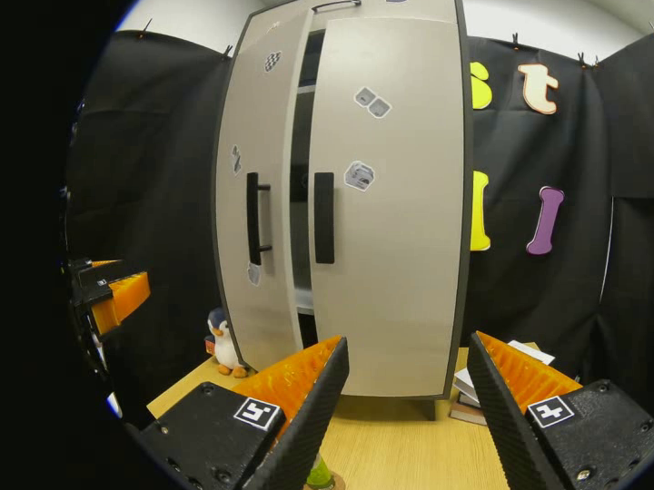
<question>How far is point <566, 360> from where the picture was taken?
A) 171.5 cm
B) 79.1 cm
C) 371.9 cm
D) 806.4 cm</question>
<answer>B)</answer>
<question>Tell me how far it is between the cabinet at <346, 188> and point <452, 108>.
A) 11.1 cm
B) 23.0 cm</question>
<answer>B)</answer>
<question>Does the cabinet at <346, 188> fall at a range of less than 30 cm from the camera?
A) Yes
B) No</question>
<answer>B)</answer>
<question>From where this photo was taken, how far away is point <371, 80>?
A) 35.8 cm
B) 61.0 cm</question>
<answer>A)</answer>
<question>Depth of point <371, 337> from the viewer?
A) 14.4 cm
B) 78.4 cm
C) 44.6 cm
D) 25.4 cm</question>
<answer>C)</answer>
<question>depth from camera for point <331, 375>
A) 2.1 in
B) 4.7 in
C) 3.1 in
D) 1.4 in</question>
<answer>B)</answer>
